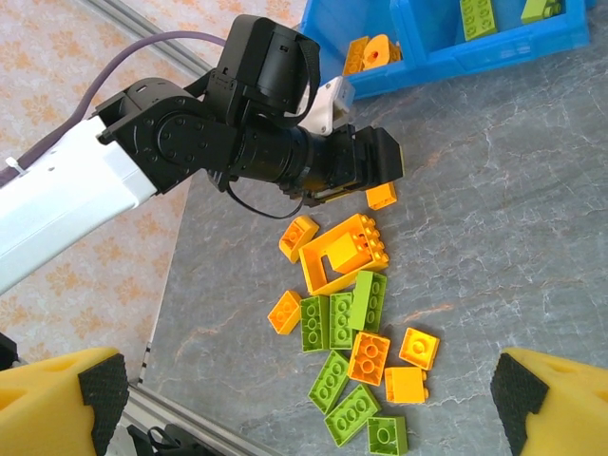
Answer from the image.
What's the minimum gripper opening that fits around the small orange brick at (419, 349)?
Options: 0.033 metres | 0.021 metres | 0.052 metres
0.033 metres
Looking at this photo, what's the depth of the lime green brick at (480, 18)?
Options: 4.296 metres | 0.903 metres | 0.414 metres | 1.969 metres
0.414 metres
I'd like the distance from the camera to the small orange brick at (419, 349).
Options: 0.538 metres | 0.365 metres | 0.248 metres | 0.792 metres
0.365 metres
